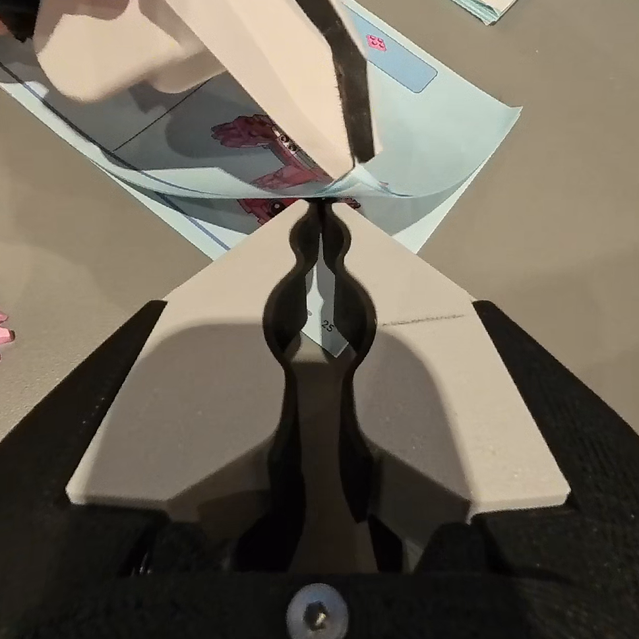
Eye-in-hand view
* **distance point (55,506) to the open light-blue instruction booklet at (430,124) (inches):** 6.9
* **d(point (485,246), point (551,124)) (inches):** 2.7
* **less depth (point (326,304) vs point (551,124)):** point (326,304)
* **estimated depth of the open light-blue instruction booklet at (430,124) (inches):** 7.6
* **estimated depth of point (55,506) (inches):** 2.7
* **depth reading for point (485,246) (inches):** 7.2
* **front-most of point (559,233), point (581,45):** point (559,233)
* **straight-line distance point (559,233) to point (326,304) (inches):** 3.7
